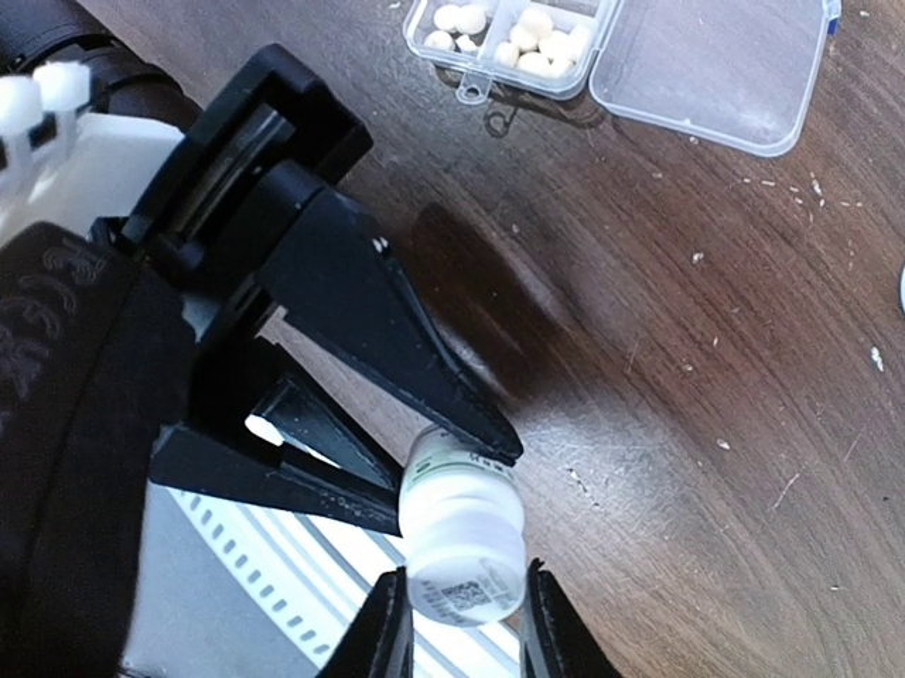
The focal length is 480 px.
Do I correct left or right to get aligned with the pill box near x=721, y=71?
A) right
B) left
A

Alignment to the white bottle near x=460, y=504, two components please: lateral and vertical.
left: 1 mm and up: 17 mm

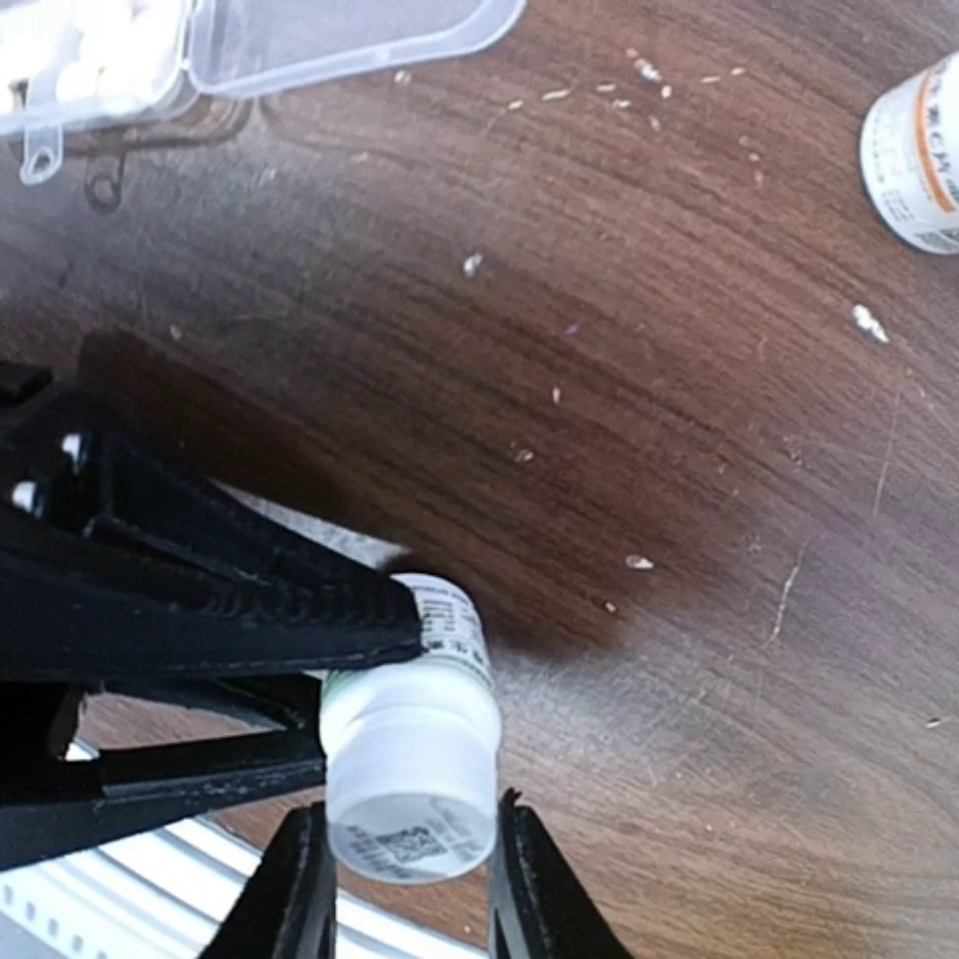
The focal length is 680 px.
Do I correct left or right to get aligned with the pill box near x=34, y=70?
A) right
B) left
B

